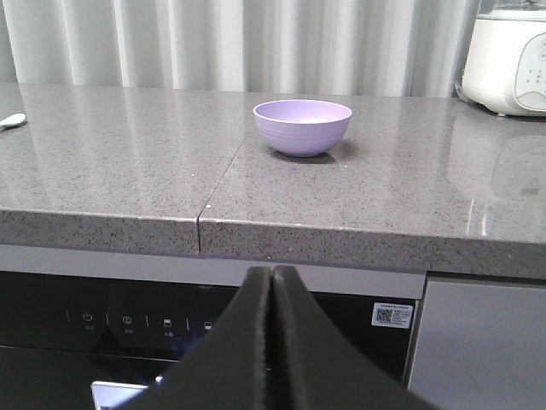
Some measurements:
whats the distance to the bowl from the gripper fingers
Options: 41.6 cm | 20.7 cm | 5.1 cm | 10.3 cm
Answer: 41.6 cm
